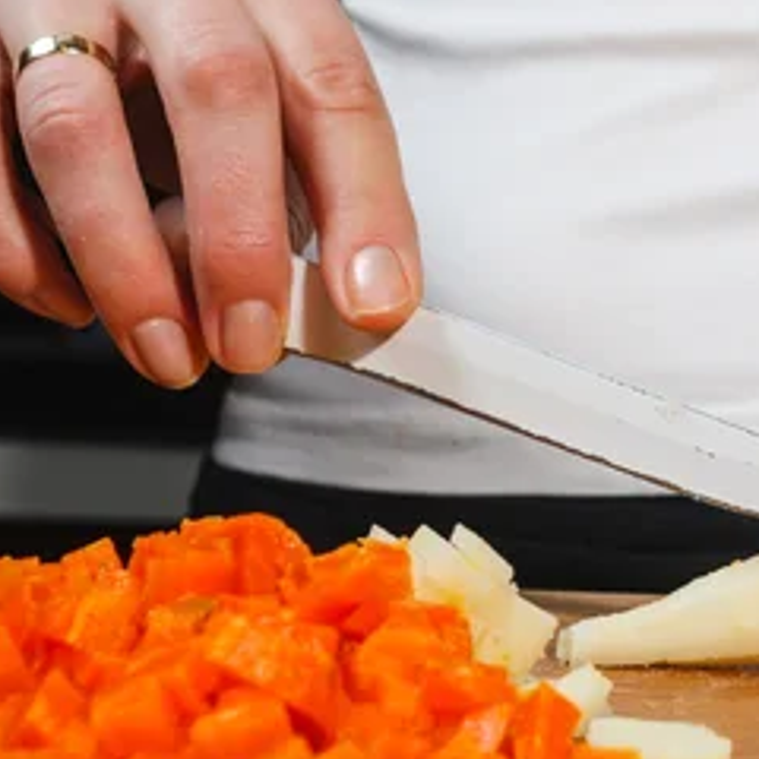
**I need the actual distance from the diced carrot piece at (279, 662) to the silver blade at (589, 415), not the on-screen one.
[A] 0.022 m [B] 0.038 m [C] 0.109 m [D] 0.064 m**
C

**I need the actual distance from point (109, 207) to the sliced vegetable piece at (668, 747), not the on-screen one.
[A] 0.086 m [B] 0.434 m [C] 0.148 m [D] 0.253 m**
C

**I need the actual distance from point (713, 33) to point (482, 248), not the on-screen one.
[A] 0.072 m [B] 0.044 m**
A

